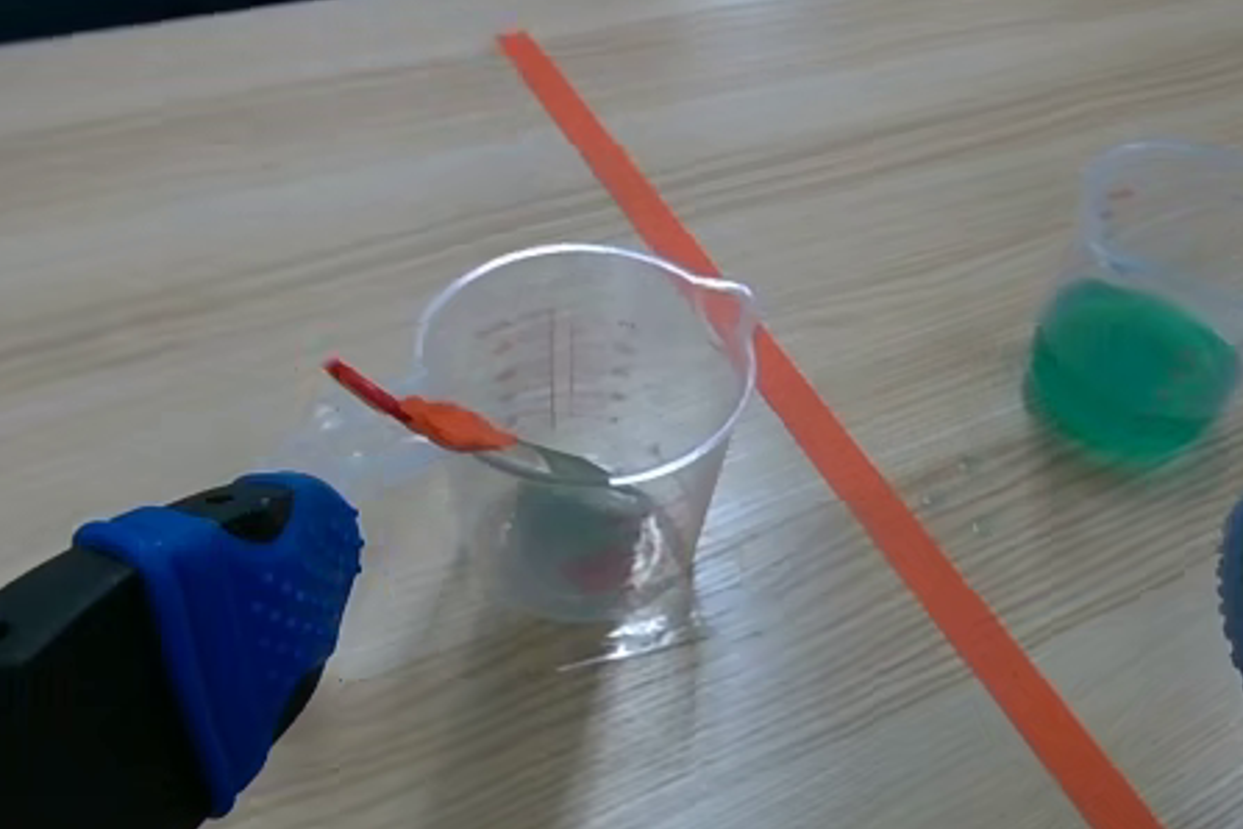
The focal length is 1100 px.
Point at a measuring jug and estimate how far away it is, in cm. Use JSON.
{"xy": [1174, 329], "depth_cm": 37.1}
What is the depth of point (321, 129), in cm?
49.7
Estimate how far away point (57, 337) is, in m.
0.40
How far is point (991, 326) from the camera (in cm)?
45.5
